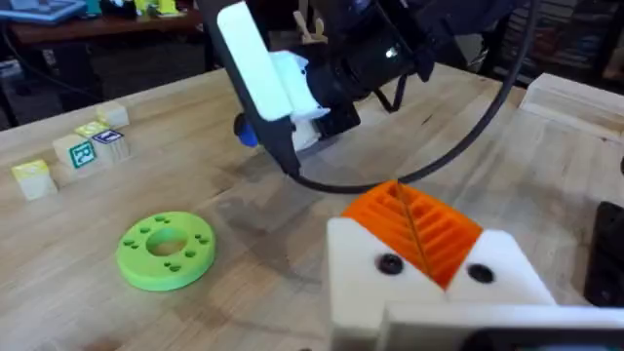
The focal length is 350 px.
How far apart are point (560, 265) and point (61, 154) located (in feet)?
2.017

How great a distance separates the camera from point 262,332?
0.306 metres

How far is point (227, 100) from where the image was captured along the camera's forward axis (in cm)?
65.5

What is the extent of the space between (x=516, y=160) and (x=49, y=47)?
147.0 centimetres

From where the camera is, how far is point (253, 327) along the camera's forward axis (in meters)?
0.309

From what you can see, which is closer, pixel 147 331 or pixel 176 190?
pixel 147 331

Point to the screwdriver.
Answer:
(245,132)

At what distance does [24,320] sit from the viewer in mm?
296

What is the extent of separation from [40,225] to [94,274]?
0.101 meters

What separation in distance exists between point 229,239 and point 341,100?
0.623 feet

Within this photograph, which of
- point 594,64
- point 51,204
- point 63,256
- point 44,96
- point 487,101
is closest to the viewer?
point 63,256

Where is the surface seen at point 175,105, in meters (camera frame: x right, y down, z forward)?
(-0.236, -0.129, 0.625)

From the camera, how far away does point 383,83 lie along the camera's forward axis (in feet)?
1.096

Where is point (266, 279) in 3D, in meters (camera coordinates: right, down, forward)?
(-0.042, 0.099, 0.349)

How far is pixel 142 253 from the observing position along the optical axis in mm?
337

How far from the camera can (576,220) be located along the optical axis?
1.534ft

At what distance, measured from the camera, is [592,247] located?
421mm
